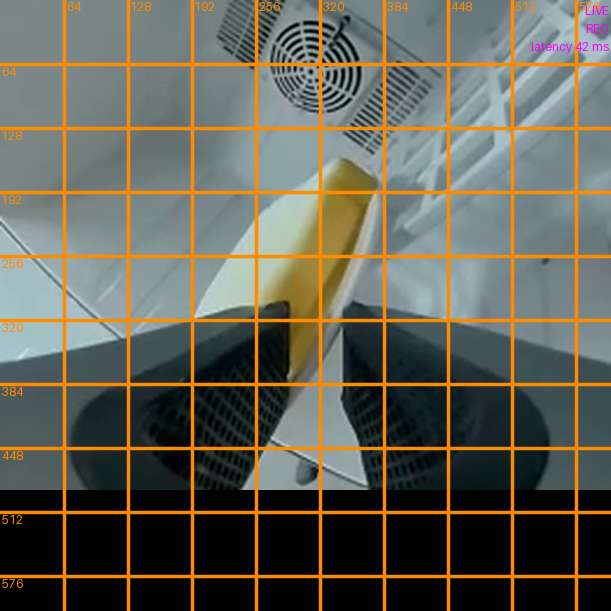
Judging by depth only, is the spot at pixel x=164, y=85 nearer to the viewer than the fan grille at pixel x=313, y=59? no
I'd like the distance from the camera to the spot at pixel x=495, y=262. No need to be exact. approximately 13 inches
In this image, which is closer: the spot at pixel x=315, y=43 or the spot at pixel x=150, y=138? the spot at pixel x=315, y=43
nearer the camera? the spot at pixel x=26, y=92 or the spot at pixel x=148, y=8 the spot at pixel x=26, y=92
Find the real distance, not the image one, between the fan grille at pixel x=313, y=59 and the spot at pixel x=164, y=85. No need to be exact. approximately 7 inches
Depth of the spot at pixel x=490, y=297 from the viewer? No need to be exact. approximately 12 inches
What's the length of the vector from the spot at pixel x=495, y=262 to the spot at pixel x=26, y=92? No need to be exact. approximately 16 inches
